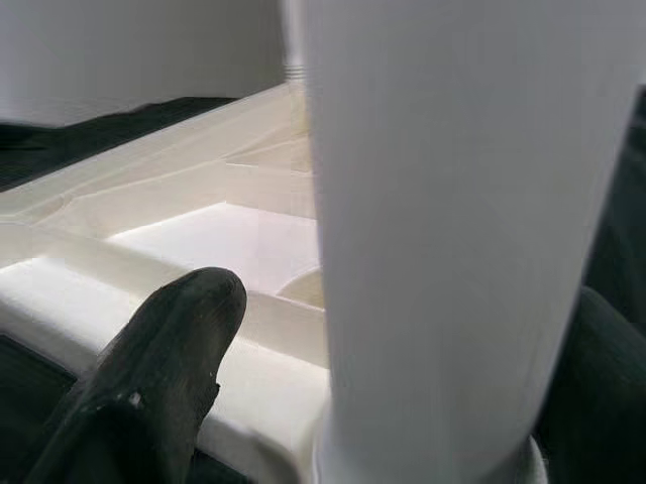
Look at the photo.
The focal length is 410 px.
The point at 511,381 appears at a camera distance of 0.061 meters.
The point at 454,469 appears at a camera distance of 0.064 meters.
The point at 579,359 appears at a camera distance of 0.063 meters.
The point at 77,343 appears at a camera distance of 0.166 meters.
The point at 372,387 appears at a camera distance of 0.063 meters.
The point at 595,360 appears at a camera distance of 0.062 meters.
